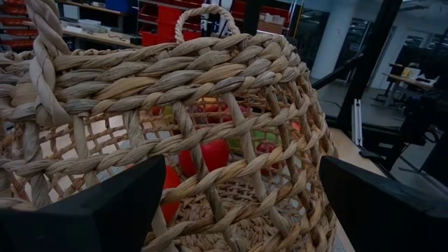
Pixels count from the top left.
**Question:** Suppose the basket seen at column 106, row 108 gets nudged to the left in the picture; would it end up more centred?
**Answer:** No

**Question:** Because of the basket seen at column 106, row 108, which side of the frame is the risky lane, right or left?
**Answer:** Left

